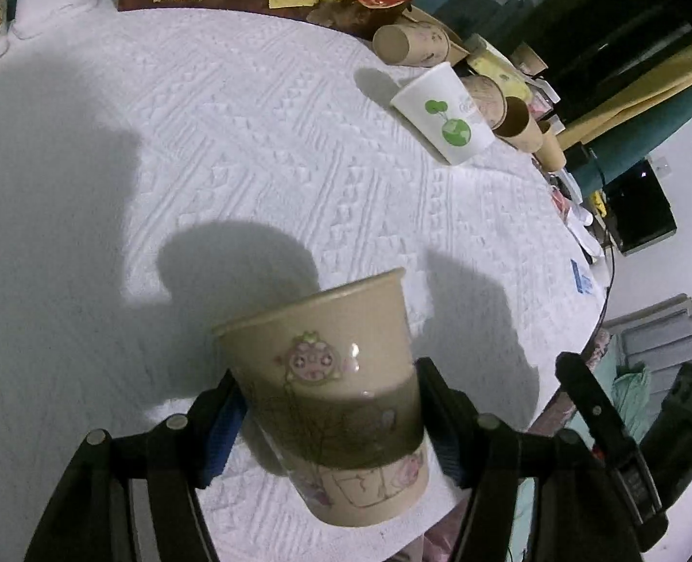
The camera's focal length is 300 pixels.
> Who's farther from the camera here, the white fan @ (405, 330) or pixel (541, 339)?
not in frame
